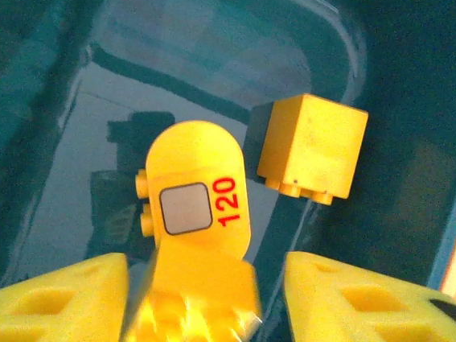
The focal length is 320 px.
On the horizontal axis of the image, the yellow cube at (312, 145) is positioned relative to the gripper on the right.
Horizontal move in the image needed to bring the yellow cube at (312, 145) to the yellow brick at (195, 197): left.
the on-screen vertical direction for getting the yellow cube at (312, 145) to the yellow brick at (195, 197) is down
